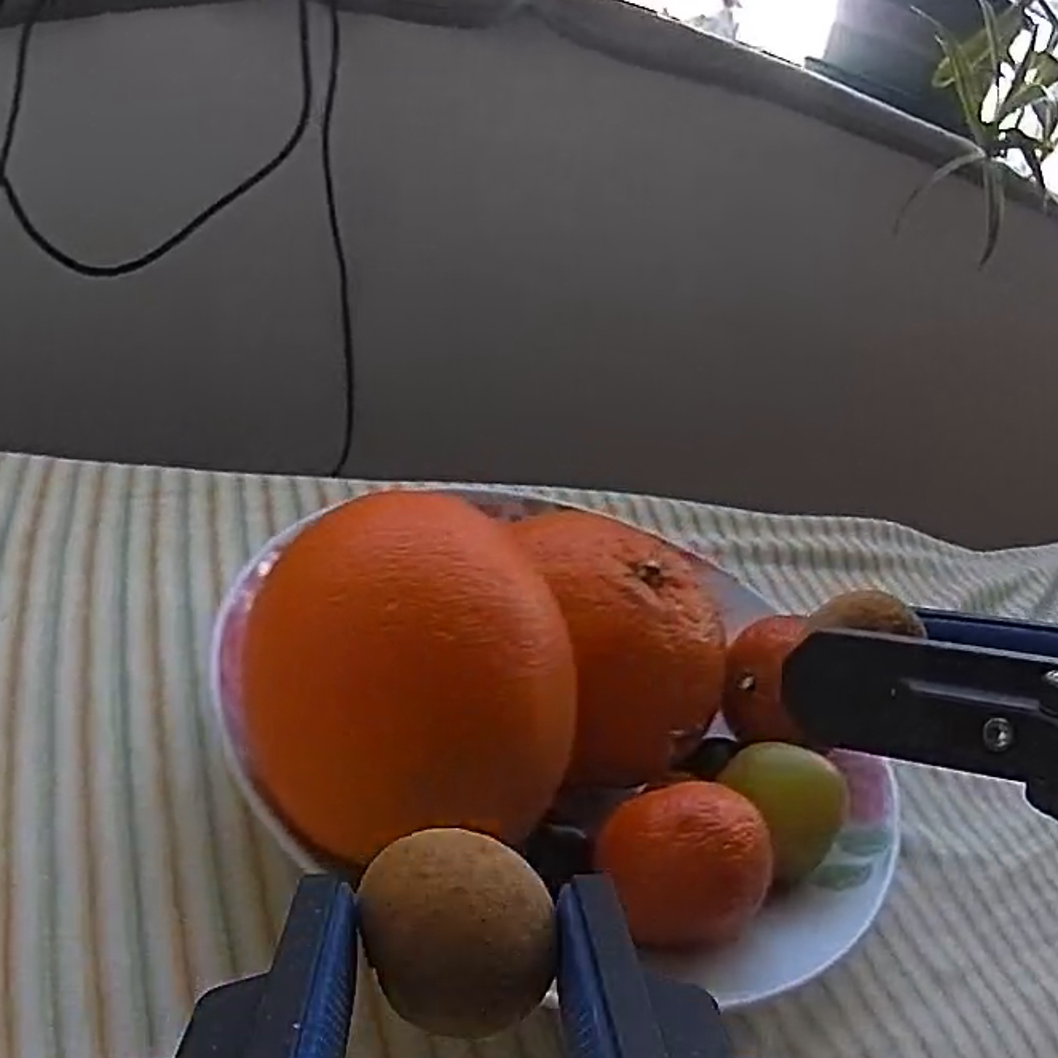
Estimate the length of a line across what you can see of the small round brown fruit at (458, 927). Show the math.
True size ≈ 2.6 cm
Opposite edges: (445, 829), (473, 1037)
Apparent size = √((473 - 445)² + (1037 - 829)²) = 210 px
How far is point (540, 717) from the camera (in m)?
0.173
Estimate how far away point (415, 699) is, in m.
0.162
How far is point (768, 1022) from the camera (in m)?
0.213
